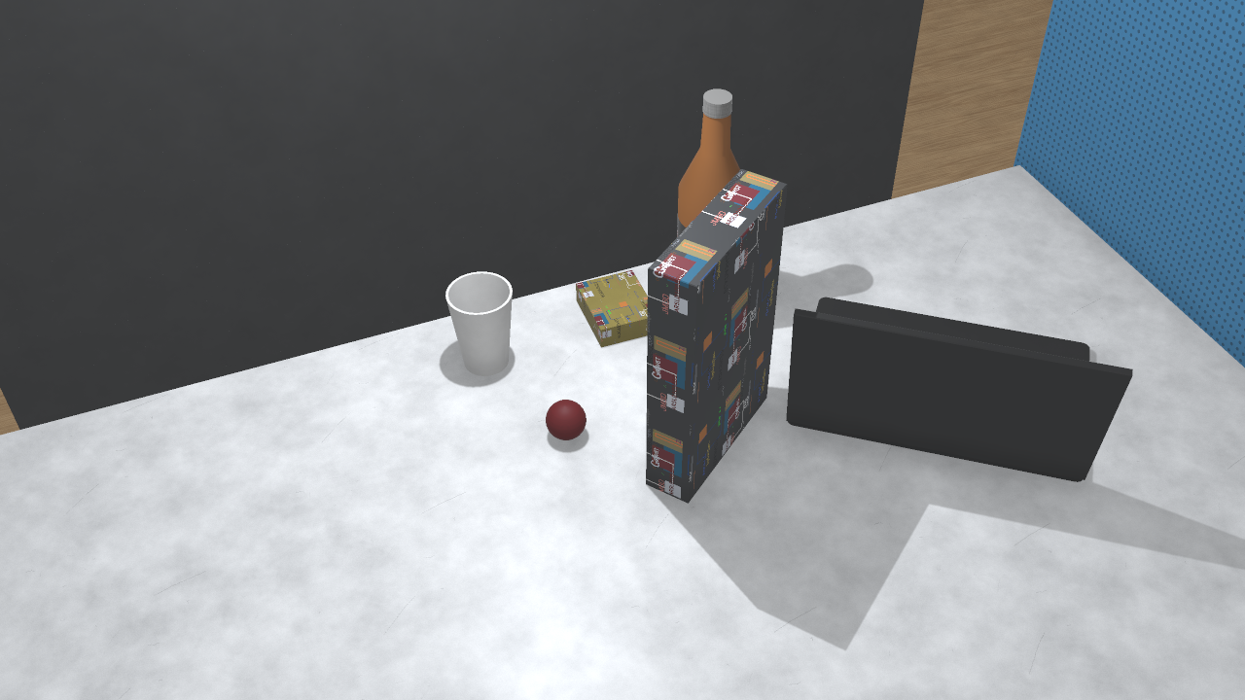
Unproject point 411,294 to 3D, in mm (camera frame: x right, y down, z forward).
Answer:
(-308, -82, 1883)

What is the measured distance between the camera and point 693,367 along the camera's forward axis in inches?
46.75

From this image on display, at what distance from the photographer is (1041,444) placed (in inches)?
51.11

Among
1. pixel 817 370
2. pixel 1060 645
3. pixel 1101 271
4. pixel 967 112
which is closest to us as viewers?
pixel 1060 645

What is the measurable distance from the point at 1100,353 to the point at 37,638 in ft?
3.807

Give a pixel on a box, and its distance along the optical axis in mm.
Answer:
[614,307], 1500 mm

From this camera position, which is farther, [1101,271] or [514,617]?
[1101,271]

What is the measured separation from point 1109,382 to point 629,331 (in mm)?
536

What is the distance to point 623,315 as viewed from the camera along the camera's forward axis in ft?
4.888

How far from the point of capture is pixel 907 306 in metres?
1.541

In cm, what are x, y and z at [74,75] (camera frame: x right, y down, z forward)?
(-63.2, -31.7, 148.5)

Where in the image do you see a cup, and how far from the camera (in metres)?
[483, 329], 1.399 metres

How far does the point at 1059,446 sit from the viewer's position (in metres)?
1.292

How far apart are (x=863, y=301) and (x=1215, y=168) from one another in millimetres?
412

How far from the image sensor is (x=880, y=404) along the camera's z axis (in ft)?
4.328

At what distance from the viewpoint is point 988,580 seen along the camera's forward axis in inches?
49.02

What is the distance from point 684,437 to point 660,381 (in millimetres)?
68

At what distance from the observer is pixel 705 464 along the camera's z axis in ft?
4.337

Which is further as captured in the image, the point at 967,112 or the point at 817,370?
the point at 967,112
